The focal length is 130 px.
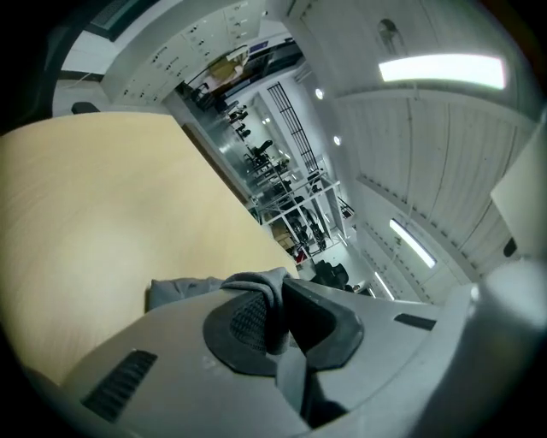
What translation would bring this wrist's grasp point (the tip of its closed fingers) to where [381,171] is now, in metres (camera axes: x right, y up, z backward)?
(2.139, 0.987, -2.020)

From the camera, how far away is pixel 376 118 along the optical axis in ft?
4.87

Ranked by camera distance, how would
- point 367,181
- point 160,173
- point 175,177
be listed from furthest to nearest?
point 367,181
point 175,177
point 160,173

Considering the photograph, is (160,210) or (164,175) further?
(164,175)

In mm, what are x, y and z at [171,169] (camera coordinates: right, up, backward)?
(-242, 110, -240)

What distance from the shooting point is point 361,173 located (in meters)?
2.83

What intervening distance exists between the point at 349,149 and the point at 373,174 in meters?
0.77

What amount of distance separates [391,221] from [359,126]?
1981mm

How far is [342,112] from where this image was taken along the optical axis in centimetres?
200.8

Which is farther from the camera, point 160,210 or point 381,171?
point 381,171

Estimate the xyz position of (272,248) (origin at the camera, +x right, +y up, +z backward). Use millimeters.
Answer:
(-20, -150, -606)

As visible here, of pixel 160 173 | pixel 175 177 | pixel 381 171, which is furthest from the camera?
pixel 381 171

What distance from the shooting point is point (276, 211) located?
2.92 m

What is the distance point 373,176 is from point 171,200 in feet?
11.30

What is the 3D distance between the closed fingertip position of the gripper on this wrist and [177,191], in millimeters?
275

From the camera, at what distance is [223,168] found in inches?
84.08

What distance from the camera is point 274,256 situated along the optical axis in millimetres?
583

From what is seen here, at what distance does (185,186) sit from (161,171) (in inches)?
2.51

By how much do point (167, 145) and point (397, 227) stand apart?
10.186ft

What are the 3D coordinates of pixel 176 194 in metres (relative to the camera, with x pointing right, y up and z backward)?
(-0.209, 0.047, -0.229)

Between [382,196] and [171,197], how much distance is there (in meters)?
3.20

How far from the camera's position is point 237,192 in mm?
2407

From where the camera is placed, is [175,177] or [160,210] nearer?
[160,210]

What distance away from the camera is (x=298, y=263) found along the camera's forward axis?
376.7 cm

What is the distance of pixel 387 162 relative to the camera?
1849 mm

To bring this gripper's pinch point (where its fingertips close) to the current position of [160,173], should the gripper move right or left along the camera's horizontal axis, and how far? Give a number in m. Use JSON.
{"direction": "left", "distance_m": 0.245}
